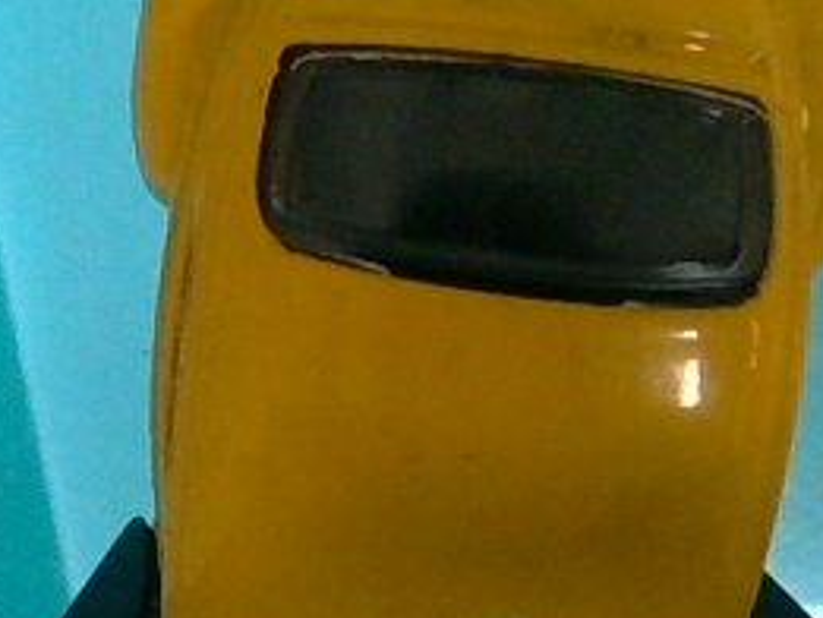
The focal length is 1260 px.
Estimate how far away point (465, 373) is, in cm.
6.3
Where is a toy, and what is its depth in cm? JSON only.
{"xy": [515, 74], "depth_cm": 6.2}
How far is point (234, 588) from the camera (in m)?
0.070
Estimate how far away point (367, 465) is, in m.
0.065
